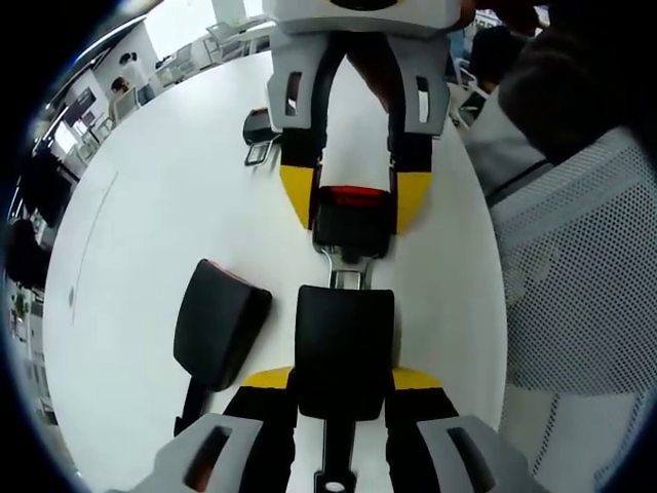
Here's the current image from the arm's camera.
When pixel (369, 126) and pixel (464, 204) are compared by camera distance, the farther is pixel (369, 126).
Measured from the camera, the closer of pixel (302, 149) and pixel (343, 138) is pixel (302, 149).
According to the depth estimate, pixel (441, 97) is 0.088 metres from the camera.
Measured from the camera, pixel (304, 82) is 0.088 metres away.
